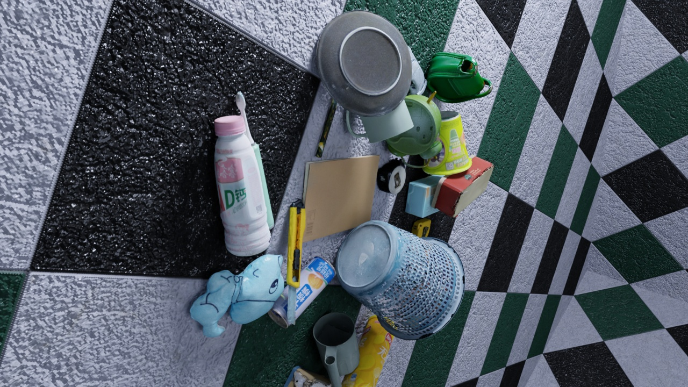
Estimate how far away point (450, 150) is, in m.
1.05
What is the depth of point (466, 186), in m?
1.10
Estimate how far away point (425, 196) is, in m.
1.16
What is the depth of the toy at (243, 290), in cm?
77.7
